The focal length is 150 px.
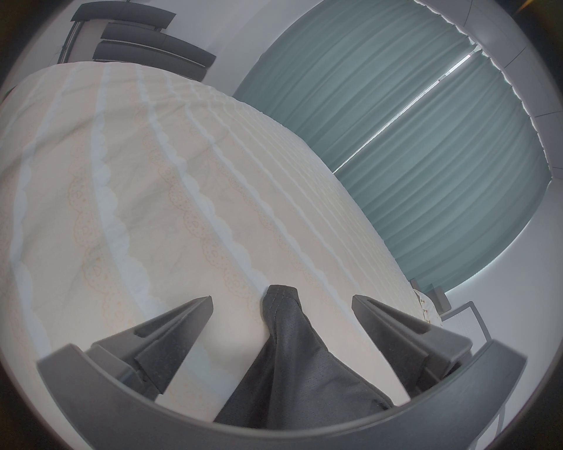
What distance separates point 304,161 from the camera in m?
0.566

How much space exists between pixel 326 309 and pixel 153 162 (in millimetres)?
246

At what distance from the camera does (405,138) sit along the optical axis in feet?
2.998

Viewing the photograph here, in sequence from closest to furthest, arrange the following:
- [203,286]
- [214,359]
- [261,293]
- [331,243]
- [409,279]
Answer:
[214,359] < [203,286] < [261,293] < [331,243] < [409,279]

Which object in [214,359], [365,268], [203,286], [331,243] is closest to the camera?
[214,359]

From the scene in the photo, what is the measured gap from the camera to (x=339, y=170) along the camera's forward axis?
125.6cm

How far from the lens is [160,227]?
3.70 inches

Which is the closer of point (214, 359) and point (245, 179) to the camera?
point (214, 359)

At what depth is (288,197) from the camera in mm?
267

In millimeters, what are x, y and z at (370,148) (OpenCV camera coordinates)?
(754, -646, 1084)

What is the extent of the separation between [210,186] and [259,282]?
11.1 cm

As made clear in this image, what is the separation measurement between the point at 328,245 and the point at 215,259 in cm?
20.6

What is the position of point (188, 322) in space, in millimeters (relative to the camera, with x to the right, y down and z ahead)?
(-47, 50, 63)

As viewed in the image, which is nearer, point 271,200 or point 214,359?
point 214,359

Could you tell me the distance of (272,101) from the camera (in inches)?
53.94

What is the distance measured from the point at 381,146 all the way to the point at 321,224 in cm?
123.9

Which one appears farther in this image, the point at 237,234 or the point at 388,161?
the point at 388,161

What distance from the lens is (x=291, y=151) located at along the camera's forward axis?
0.530m

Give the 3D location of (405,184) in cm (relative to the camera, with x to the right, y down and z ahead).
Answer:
(102.7, -34.2, 101.9)

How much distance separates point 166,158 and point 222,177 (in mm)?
68

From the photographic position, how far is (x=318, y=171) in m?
0.642

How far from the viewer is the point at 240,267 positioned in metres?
0.125

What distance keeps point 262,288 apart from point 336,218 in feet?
1.113
